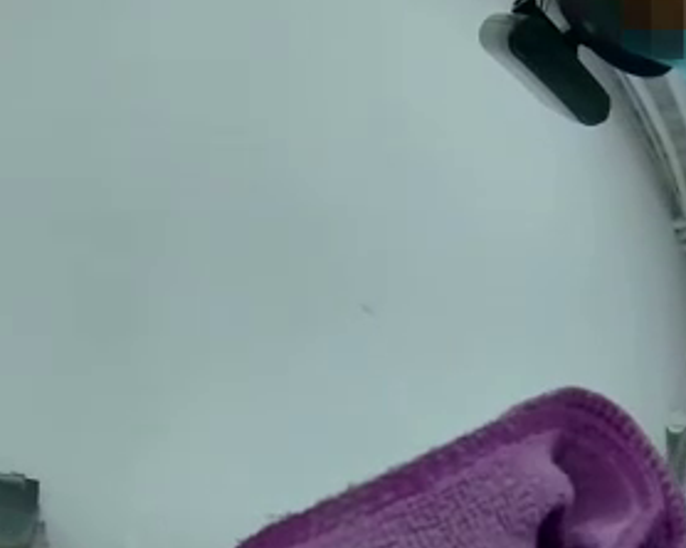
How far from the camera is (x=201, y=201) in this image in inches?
21.81

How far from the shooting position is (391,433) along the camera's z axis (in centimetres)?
60.7

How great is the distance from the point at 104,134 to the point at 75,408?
36.3 cm

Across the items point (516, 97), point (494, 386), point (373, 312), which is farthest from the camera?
point (516, 97)

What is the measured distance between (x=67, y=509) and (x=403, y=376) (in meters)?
0.557

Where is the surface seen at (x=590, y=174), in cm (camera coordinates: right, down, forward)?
(88.8, -43.3, 126.5)

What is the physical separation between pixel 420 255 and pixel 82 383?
1.946 ft

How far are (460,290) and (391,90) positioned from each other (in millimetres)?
441

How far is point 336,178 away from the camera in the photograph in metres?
0.677

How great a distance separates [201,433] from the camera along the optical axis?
467mm

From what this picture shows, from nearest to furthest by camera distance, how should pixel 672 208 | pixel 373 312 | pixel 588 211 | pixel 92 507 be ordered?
pixel 92 507, pixel 373 312, pixel 588 211, pixel 672 208

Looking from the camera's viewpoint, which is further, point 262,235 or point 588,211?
point 588,211

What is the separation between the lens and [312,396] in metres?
0.558

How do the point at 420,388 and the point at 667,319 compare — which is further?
the point at 667,319

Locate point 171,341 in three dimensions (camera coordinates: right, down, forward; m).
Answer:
(-0.229, 0.079, 0.486)

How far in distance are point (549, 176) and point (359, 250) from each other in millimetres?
765

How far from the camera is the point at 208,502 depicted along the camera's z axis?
1.447ft

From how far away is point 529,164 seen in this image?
1.027 meters

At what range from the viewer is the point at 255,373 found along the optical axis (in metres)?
0.527

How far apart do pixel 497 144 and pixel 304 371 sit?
0.776 meters

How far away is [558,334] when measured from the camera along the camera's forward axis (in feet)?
3.135

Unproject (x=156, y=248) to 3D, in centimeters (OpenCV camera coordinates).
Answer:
(-24.9, -4.4, 50.9)
